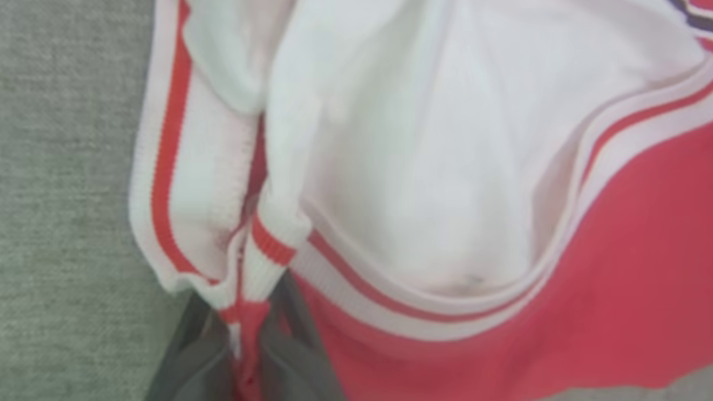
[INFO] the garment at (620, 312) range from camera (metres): 0.15
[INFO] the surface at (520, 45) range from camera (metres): 0.12
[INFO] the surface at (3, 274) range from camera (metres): 0.08
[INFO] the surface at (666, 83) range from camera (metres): 0.14
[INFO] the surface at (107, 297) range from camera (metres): 0.09
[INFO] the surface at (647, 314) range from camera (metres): 0.16
